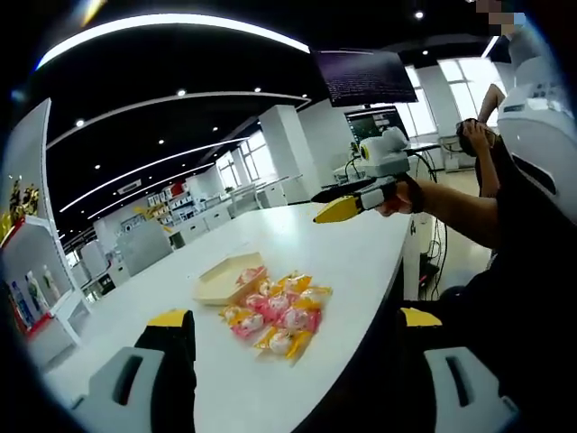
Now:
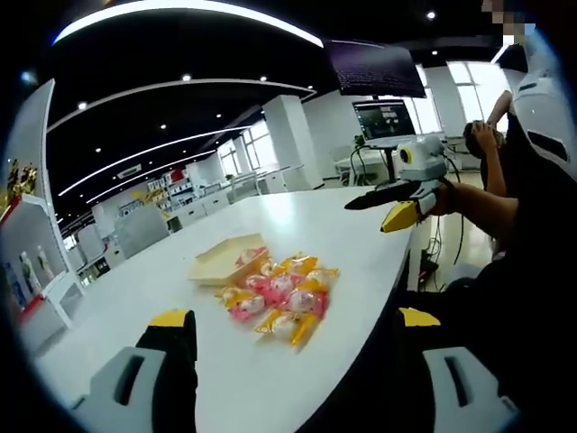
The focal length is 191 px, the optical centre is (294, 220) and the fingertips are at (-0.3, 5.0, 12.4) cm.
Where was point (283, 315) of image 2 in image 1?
[279, 332]
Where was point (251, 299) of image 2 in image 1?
[251, 318]
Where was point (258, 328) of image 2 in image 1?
[257, 345]
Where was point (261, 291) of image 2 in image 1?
[259, 310]
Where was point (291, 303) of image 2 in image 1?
[287, 321]
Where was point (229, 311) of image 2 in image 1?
[231, 329]
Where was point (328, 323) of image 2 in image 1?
[321, 337]
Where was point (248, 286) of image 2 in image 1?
[248, 305]
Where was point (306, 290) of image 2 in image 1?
[300, 308]
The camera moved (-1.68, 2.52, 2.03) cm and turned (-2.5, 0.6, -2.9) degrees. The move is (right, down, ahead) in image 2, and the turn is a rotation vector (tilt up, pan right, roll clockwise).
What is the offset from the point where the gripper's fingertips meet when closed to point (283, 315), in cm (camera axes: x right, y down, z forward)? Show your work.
In image 1: (279, 332)
Lens distortion: too large to triangulate
Estimated depth ≈ 22.1 cm
Right of the camera ≈ -1.4 cm
Down from the camera ≈ 12.0 cm
Offset = (right, down, depth) − fingertips = (-1.4, 12.0, 22.1) − (-0.3, 5.0, 12.4) = (-1.1, 7.0, 9.7) cm
Between the fingers? no
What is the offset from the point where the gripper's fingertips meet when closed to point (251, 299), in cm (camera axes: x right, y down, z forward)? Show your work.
In image 1: (251, 318)
Lens distortion: too large to triangulate
Estimated depth ≈ 26.5 cm
Right of the camera ≈ -6.6 cm
Down from the camera ≈ 11.9 cm
Offset = (right, down, depth) − fingertips = (-6.6, 11.9, 26.5) − (-0.3, 5.0, 12.4) = (-6.3, 6.9, 14.1) cm
Between the fingers? no
